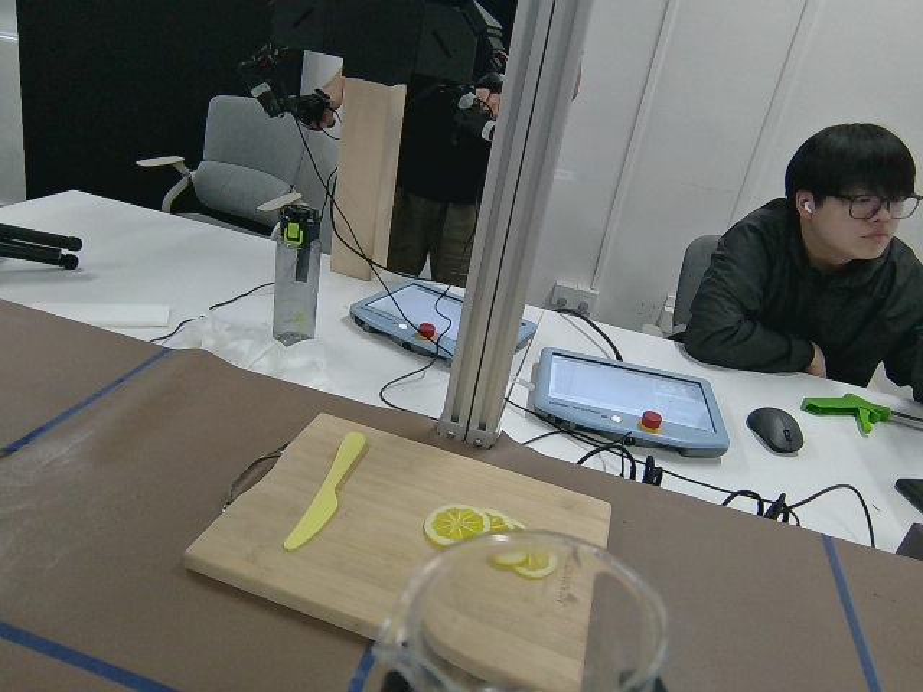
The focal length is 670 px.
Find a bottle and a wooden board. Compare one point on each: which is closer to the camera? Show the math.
Bottle: pixel (299, 222), depth ≈ 100.9 cm
Wooden board: pixel (343, 577), depth ≈ 54.1 cm
Depths: 54.1 < 100.9
Answer: wooden board
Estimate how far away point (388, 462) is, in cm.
68.1
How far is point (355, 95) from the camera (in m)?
1.275
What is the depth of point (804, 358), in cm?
130.4
